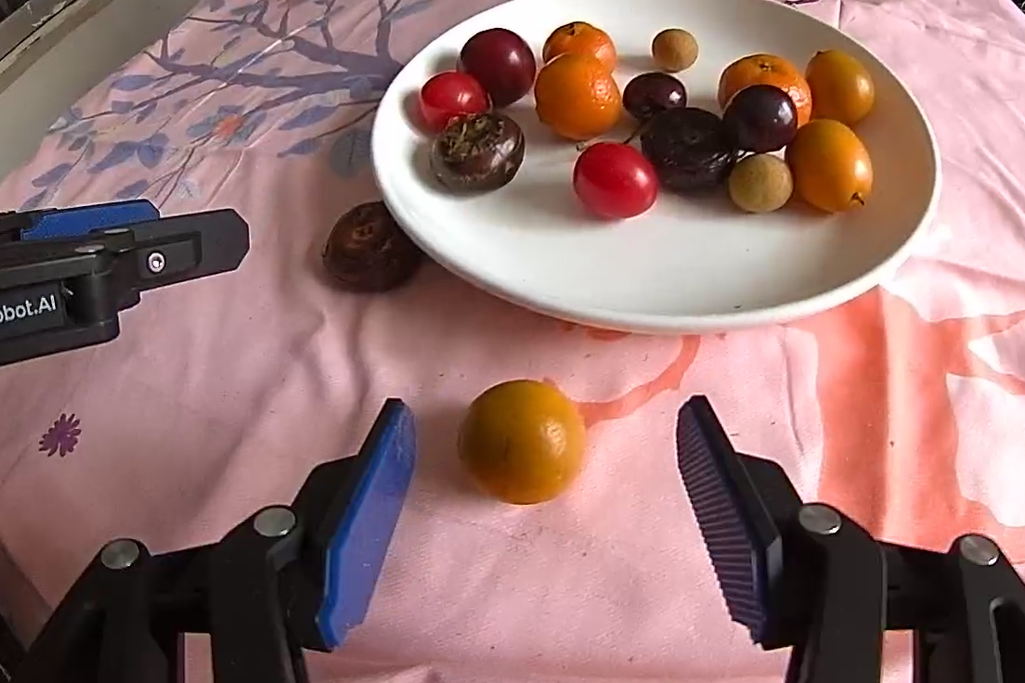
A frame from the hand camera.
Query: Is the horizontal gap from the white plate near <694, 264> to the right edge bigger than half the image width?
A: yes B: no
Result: B
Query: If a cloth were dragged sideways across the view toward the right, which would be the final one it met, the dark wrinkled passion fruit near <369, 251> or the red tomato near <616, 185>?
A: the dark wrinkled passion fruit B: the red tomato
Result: B
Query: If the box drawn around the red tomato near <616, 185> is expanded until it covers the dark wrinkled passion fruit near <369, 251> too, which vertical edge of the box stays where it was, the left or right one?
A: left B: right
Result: B
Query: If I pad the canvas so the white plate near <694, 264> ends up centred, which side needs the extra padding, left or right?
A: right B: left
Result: A
